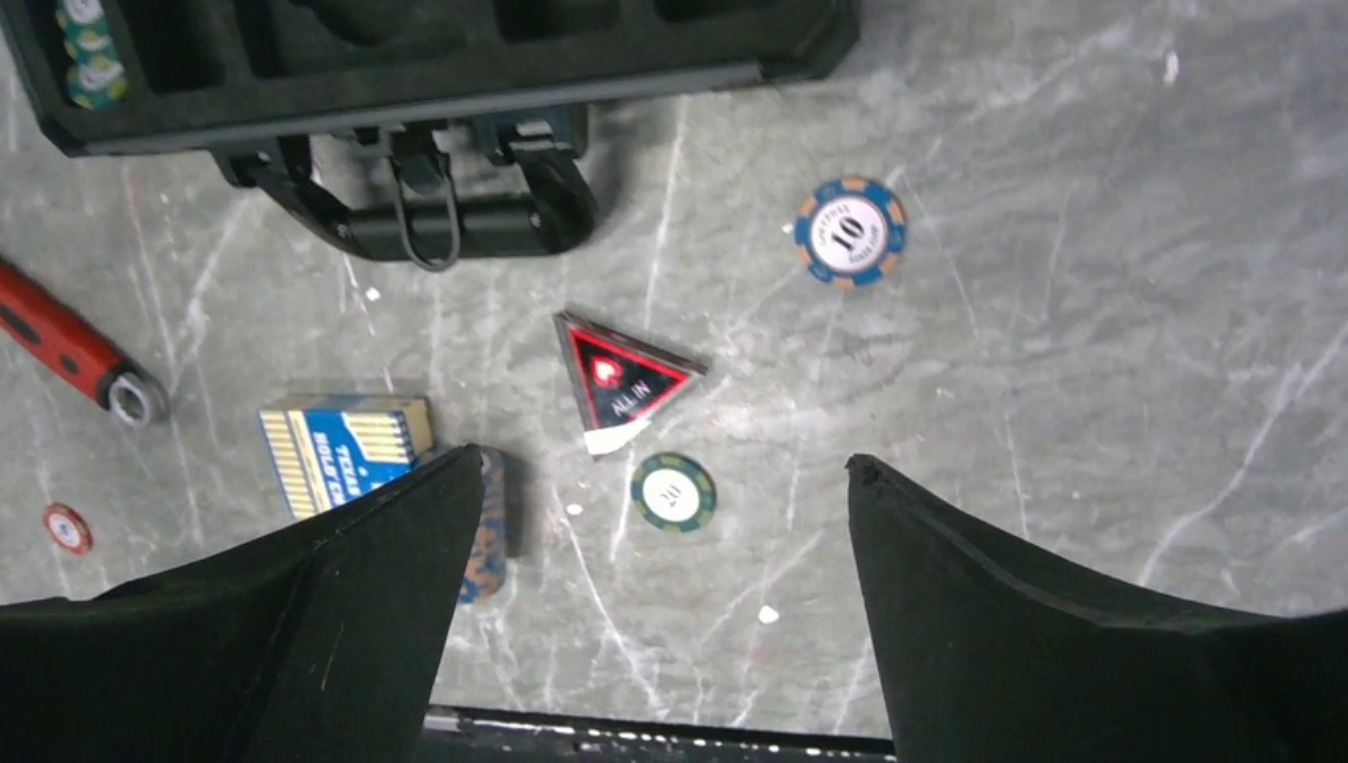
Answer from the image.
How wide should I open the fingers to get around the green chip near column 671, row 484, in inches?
1.6 inches

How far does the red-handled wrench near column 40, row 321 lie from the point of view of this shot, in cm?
38.8 centimeters

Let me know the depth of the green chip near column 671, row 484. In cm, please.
31.5 centimeters

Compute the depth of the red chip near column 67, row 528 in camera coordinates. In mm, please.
476 millimeters

